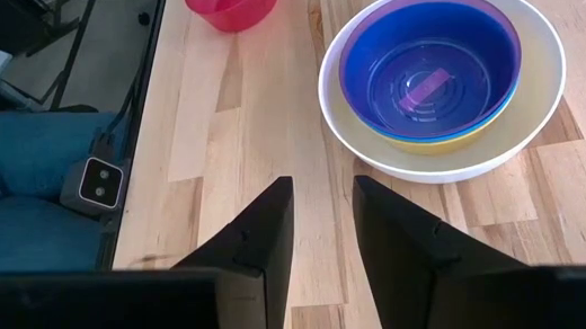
From the hand's current position, the blue plastic bowl at 433,52 is to the right.
Along the tool axis, the white bowl at 517,125 sits beyond the tool tip by 11cm.
With respect to the fingers, the white bowl at 517,125 is located on the right.
